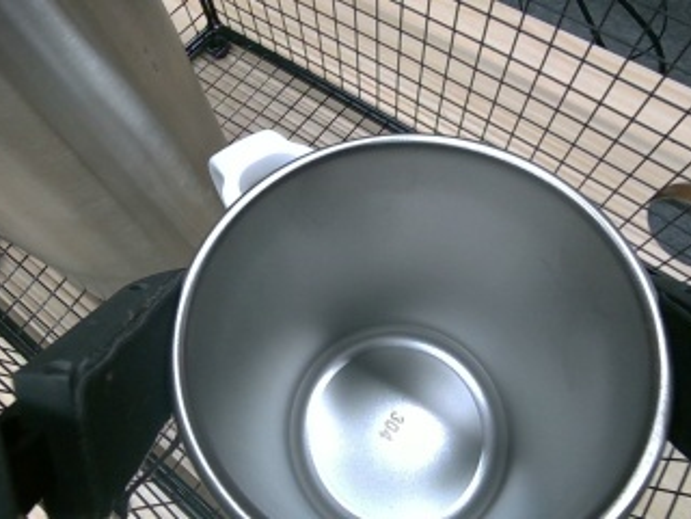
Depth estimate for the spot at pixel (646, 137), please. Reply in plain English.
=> From the lens, the spot at pixel (646, 137) is about 255 millimeters away.
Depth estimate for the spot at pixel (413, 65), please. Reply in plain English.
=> From the lens, the spot at pixel (413, 65) is about 285 millimeters away.
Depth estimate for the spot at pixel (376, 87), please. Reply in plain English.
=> From the lens, the spot at pixel (376, 87) is about 262 millimeters away.
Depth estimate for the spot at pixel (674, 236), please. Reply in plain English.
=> From the lens, the spot at pixel (674, 236) is about 233 millimeters away.
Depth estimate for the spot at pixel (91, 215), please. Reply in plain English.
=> From the lens, the spot at pixel (91, 215) is about 141 millimeters away.
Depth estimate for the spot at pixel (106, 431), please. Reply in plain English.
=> From the lens, the spot at pixel (106, 431) is about 63 millimeters away.
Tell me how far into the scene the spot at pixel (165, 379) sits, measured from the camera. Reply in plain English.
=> The spot at pixel (165, 379) has a depth from the camera of 79 millimeters.
